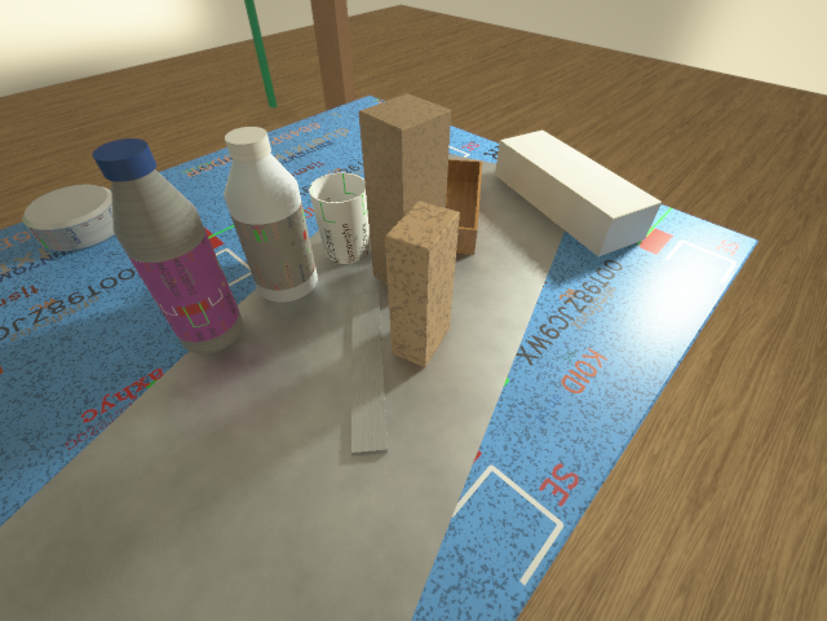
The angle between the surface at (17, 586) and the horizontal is 0 deg.
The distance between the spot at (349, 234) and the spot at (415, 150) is 12.8 centimeters.
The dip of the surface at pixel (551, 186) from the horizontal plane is 89 deg.
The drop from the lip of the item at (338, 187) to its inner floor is 7.1 centimeters.
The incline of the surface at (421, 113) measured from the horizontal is 1 deg.
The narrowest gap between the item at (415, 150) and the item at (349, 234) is 2.4 centimeters.
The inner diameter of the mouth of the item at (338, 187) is 5.2 centimeters.
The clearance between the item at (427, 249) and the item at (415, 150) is 2.6 centimeters.
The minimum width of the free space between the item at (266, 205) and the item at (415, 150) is 5.4 centimeters.
